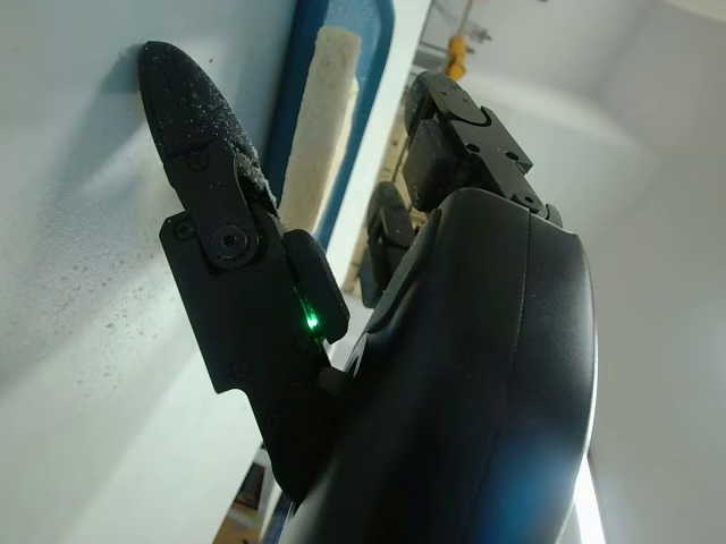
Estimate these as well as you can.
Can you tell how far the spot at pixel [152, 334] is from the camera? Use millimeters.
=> Roughly 135mm from the viewpoint.
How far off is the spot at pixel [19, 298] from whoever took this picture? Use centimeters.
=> It's 7.6cm away.
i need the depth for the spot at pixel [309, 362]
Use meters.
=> It's about 0.073m away.
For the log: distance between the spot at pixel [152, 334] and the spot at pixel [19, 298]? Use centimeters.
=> approx 6.2cm
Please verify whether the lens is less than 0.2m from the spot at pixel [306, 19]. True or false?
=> true
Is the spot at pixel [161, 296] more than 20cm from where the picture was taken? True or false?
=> false
